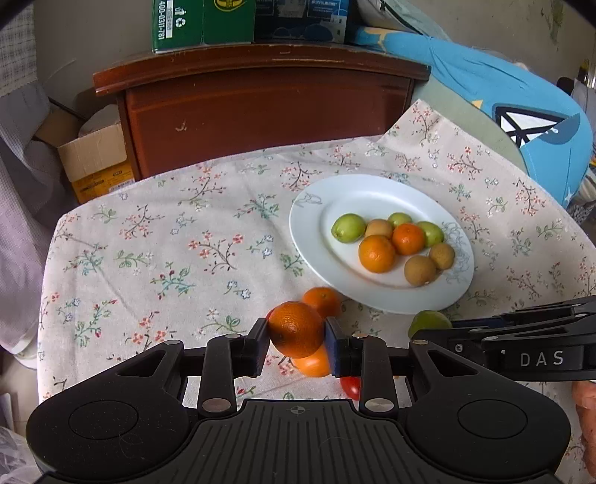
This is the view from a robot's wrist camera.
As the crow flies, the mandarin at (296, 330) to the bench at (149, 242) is 0.201 m.
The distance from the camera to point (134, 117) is 0.255 m.
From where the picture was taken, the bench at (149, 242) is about 0.259 m away.
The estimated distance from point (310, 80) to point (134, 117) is 0.230 m.
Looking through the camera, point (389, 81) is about 0.367 m away.
